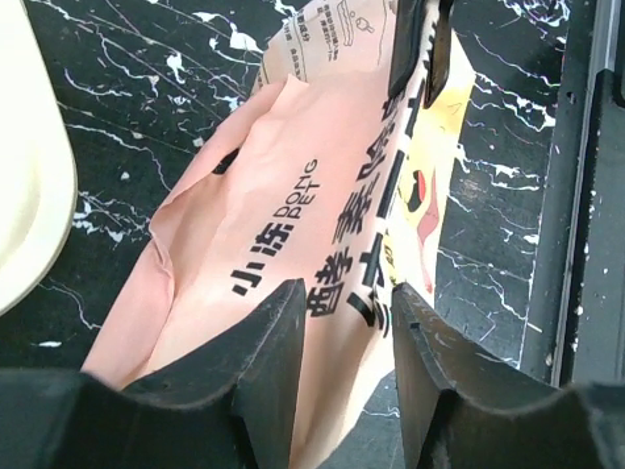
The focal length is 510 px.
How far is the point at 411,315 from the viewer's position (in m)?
0.12

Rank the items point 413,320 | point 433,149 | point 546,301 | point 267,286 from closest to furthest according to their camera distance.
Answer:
point 413,320, point 267,286, point 433,149, point 546,301

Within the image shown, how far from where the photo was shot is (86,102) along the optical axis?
1.048ft

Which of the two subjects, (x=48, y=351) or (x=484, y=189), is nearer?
(x=48, y=351)

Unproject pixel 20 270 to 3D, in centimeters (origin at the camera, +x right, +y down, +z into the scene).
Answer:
(-11.7, 1.5, 21.5)

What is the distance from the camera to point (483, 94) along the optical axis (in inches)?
15.65

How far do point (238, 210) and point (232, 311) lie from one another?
0.05m

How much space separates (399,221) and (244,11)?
0.723 feet

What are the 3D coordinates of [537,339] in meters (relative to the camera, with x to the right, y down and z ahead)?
(0.166, 0.077, 0.367)

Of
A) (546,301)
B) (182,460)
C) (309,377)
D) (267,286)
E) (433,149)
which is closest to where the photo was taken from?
(182,460)

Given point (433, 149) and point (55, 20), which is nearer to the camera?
point (433, 149)

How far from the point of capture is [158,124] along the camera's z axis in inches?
12.90

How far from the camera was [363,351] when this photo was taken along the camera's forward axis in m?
0.14

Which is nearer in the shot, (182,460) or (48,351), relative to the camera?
(182,460)

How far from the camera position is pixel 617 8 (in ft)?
1.51

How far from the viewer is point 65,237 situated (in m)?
0.23

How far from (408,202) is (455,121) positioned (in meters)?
0.08

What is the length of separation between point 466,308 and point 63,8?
32.7 centimetres

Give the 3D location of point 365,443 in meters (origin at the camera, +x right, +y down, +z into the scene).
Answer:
(0.033, 0.129, 0.316)

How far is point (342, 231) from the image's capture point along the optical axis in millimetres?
176

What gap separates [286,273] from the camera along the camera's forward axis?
0.19 meters

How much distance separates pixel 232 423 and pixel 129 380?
0.464 ft

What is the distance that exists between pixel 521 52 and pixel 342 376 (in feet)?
1.23
